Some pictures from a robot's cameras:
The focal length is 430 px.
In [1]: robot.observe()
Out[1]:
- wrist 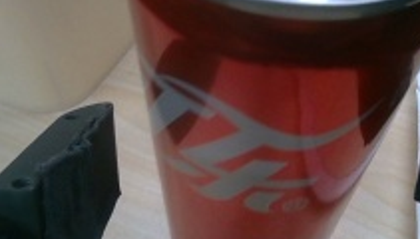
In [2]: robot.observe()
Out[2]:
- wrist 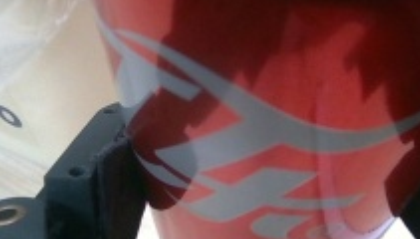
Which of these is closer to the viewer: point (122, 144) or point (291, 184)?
point (291, 184)
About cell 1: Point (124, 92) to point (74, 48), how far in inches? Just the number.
1.5
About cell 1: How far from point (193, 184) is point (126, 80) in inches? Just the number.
6.0
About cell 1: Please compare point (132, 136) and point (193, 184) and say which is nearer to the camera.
point (193, 184)
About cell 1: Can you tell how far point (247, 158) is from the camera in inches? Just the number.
3.3
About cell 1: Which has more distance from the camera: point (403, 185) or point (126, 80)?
point (126, 80)
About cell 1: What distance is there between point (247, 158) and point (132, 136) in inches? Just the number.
5.6
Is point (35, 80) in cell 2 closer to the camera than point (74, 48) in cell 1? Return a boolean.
True
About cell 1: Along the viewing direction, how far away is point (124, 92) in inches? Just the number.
9.3
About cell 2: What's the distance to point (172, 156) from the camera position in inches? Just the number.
2.6
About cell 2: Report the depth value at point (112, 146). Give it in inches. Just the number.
3.1
